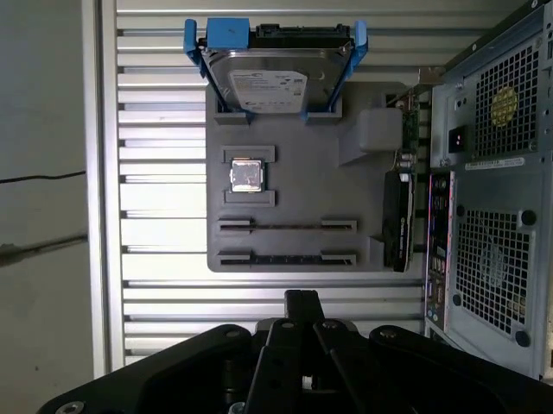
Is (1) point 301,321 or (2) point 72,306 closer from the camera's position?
(1) point 301,321

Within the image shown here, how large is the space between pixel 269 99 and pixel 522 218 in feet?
0.715

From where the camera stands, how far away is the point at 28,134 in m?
1.127

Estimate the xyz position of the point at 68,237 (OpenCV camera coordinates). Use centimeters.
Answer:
(-70.7, 9.0, 114.7)

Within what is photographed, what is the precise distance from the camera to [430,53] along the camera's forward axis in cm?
36.6

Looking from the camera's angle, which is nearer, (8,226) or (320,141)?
(320,141)

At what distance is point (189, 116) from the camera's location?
0.370m

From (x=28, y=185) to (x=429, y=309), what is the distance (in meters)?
1.281

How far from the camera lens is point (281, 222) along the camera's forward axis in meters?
0.368

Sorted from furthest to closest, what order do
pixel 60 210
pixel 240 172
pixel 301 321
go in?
pixel 60 210
pixel 240 172
pixel 301 321

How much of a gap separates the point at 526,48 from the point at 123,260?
16.22 inches

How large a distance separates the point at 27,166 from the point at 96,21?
1.007 metres

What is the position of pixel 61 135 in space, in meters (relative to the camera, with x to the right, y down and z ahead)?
(-0.719, -0.251, 1.128)

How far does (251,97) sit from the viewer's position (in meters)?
0.303

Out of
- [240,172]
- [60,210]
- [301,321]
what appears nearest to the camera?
[301,321]

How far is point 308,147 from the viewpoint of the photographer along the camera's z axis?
364 mm

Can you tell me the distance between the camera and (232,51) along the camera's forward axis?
21.7 centimetres

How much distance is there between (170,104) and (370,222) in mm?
251

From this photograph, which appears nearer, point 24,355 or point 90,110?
point 90,110

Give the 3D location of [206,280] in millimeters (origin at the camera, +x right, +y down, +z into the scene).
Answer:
(-79, 78, 379)

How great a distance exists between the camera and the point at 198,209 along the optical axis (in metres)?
0.374

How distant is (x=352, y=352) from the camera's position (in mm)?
94

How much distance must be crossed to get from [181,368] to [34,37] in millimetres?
1416
